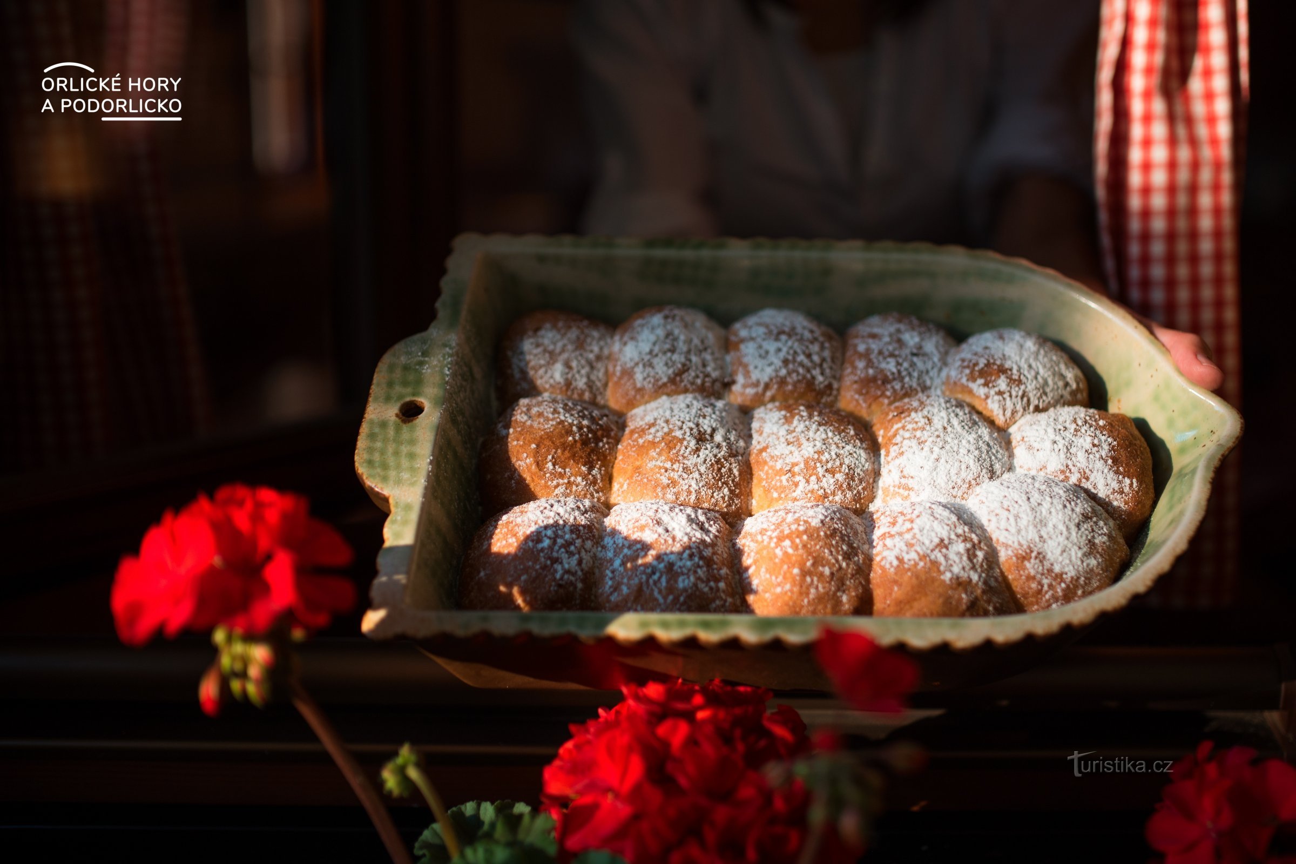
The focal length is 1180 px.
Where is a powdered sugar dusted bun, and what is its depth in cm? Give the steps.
Position in the image: (1048, 539)
Edges: (981, 486), (1108, 585)
Size in the image = sqrt((1108 - 981)^2 + (585 - 486)^2) = 161 px
Real size ≈ 7.7 cm
Depth = focal length * real size / size in the image = 1180 * 7.7 / 161 = 56.4 cm
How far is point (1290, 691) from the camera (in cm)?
55.0
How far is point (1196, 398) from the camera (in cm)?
60.1
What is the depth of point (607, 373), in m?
0.704
